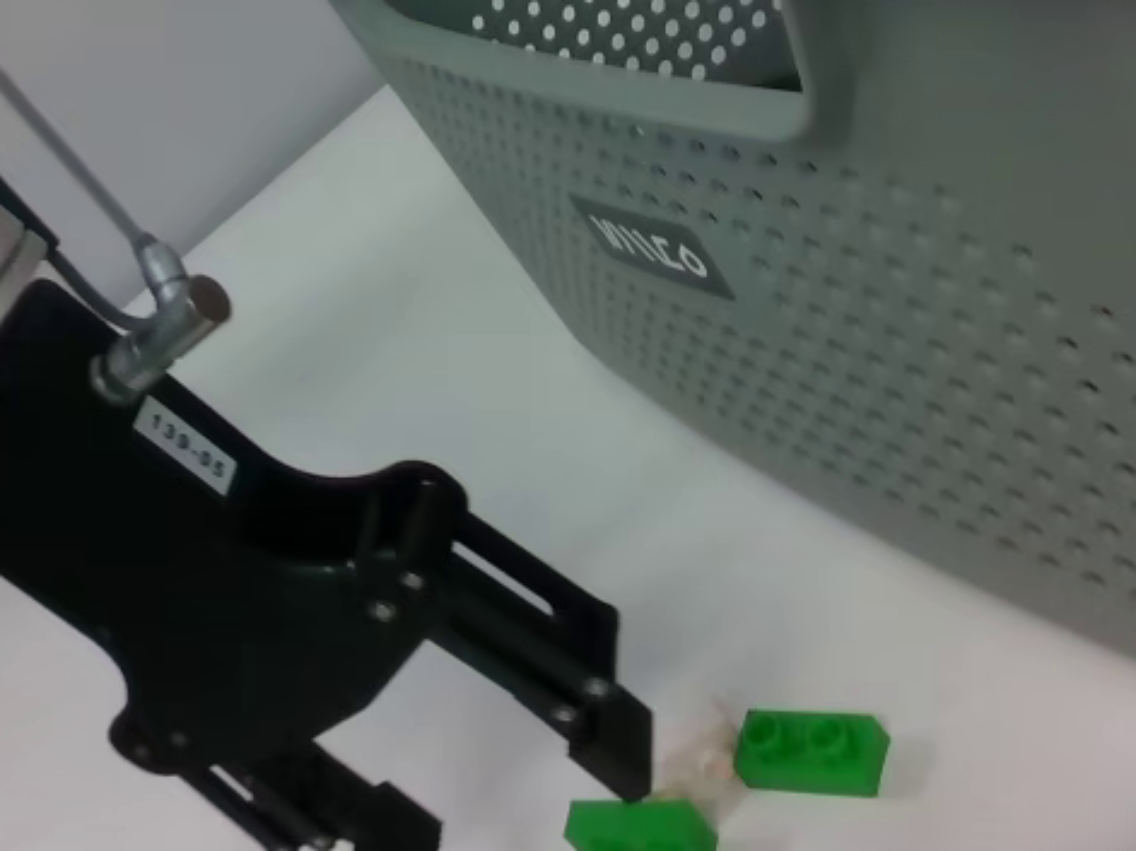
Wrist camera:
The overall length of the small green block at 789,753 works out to 1.3 inches.
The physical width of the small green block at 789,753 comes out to 0.7 inches.
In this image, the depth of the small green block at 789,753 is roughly 13.1 inches.
